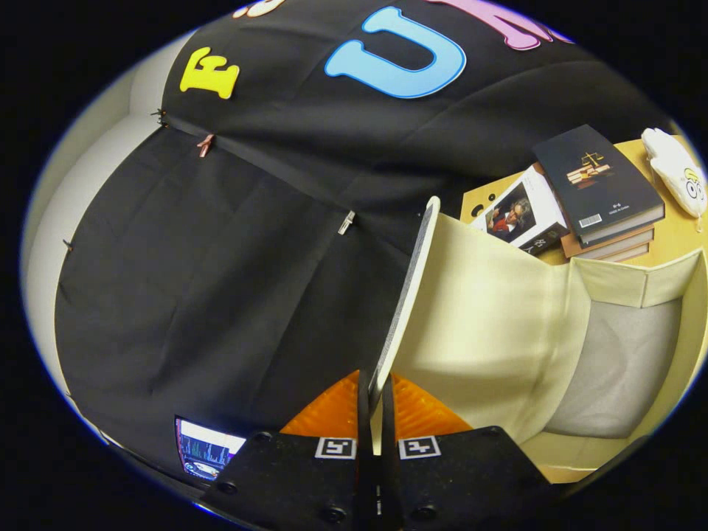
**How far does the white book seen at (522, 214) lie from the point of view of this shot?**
361 mm

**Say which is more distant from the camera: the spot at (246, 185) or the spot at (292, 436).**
the spot at (246, 185)

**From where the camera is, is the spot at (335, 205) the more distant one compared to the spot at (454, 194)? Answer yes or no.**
yes

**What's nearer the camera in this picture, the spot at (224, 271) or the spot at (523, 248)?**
the spot at (523, 248)

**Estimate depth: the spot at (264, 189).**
849 mm

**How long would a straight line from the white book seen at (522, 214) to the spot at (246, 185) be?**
896 mm

